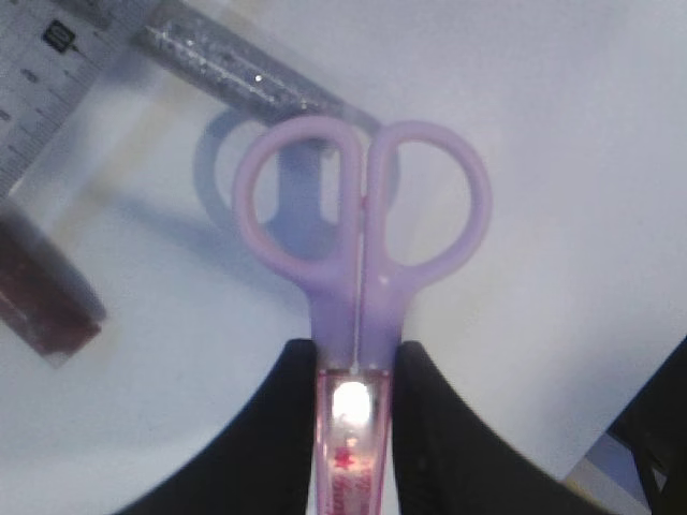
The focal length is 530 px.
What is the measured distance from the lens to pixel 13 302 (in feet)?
0.416

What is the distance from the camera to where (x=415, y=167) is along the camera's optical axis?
0.141m

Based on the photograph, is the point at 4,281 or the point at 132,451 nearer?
the point at 4,281

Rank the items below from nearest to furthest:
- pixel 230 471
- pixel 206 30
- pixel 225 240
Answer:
pixel 230 471 < pixel 206 30 < pixel 225 240

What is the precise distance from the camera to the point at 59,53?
0.363 feet

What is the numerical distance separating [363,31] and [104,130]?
0.220 feet

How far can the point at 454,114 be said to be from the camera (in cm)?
13.8

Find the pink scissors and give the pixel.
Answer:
(359, 215)

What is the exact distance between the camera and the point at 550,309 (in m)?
0.159

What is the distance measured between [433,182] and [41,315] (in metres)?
0.104

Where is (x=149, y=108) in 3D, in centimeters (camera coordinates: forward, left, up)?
(12.8, 4.7, 3.2)

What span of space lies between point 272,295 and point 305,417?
0.183 ft

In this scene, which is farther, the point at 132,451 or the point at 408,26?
the point at 132,451

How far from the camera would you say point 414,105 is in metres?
0.136

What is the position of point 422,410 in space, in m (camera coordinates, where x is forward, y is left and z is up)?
(0.087, -0.013, -0.028)

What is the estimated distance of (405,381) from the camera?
0.320 ft

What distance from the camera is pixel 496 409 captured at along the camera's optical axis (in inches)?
6.56

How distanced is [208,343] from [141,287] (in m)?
0.024
